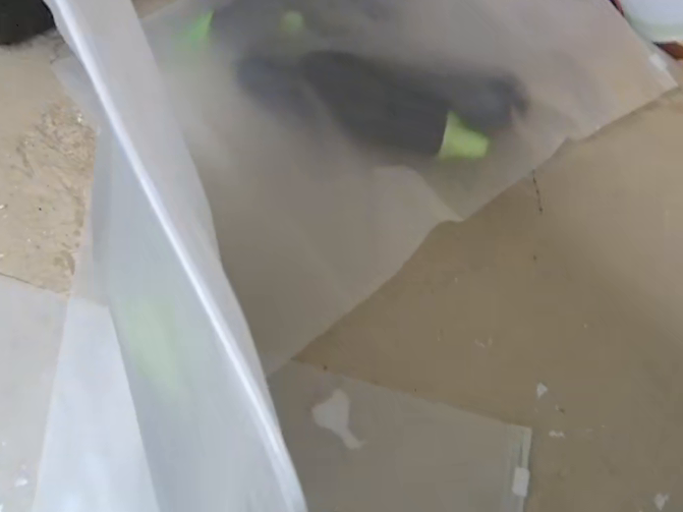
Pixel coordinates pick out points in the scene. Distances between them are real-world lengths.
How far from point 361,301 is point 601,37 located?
0.237 metres

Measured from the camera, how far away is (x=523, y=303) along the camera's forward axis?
1.317ft

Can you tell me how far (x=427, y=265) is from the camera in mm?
408

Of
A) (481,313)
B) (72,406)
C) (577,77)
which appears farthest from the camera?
(577,77)

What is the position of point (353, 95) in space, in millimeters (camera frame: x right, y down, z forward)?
(6, -93, 416)

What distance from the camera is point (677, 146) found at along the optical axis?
46.1cm

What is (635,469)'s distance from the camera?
367 millimetres

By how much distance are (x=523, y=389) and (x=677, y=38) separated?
298 mm

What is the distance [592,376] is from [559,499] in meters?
0.065

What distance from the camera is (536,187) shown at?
43.6 cm

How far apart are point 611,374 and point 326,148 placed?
200 millimetres

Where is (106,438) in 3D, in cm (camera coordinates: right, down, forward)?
(-12.0, 8.5, 35.1)

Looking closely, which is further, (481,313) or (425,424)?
(481,313)

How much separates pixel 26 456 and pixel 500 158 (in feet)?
0.979

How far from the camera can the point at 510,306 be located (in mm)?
400

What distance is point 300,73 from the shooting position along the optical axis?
1.371 feet

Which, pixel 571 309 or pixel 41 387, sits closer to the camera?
pixel 41 387

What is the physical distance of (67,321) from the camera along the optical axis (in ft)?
1.232

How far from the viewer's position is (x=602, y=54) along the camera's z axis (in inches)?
17.85

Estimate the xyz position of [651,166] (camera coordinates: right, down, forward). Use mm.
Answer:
(198, -56, 451)

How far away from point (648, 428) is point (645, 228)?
0.115m

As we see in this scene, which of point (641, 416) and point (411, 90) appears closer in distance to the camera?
point (641, 416)

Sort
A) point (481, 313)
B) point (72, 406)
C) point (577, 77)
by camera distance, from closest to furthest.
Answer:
point (72, 406), point (481, 313), point (577, 77)
